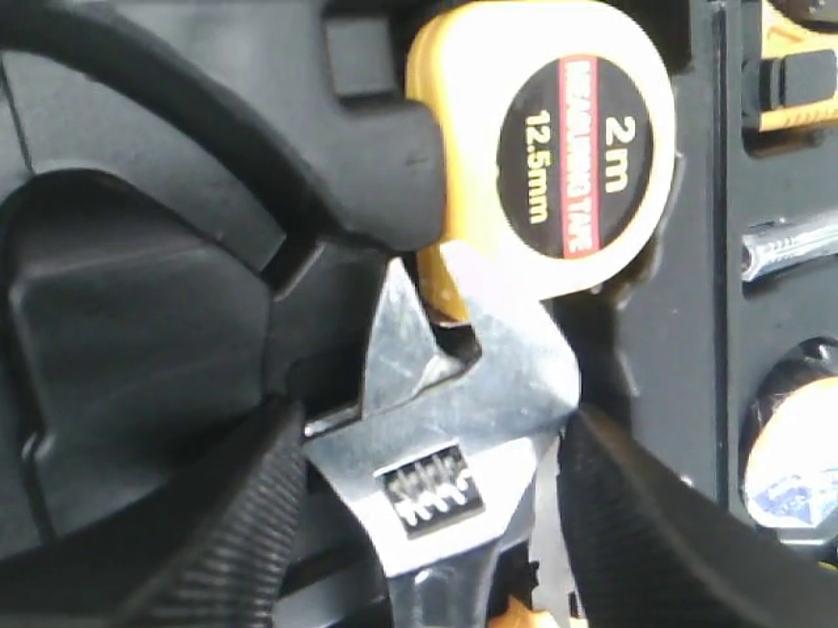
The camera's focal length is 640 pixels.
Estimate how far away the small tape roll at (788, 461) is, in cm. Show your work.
Actual size ≈ 5.6 cm
Edges: (790, 356), (790, 529)
Size in pixels = 529 - 356 = 173 px
Depth = focal length * actual size / size in pixels = 640 * 5.6 / 173 = 20.7 cm
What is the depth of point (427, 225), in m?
0.12
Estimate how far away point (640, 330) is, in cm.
15.7
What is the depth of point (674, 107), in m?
0.15
